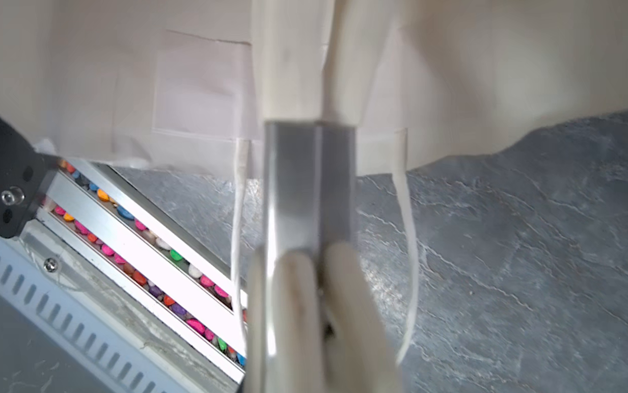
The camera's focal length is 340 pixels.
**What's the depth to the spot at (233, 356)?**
24.9 cm

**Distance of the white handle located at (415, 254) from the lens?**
20.7 cm

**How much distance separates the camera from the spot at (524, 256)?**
20.2 cm

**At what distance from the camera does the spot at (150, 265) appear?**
23.6 cm

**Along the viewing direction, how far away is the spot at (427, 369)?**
22.6 cm

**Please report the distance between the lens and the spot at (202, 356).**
24.8 cm

